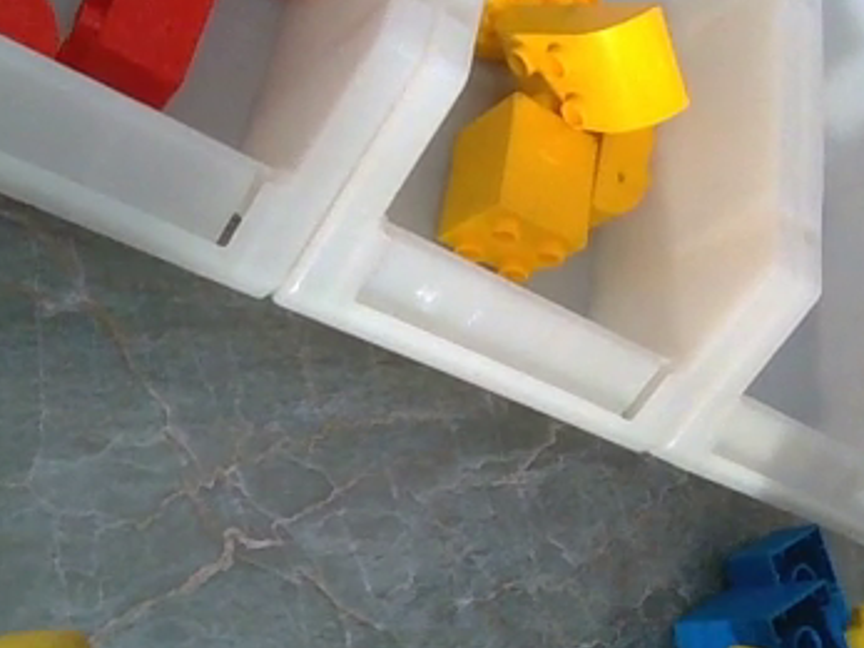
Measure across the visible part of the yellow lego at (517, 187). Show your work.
Actual size ≈ 4.1 cm
Edge pixels: (451, 175), (588, 201)
Apparent size = √((588 − 451)² + (201 − 175)²) = 139 px
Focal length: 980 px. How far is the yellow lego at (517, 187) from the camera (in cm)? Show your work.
Distance = focal length × actual size / apparent size = 980 × 4.1 / 139 = 28.9 cm
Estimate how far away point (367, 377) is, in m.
0.265
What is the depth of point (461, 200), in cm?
28.2
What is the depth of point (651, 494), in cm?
32.2
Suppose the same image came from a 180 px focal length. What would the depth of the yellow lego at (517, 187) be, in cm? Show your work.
Distance = focal length × actual size / apparent size = 180 × 4.1 / 139 = 5.3 cm
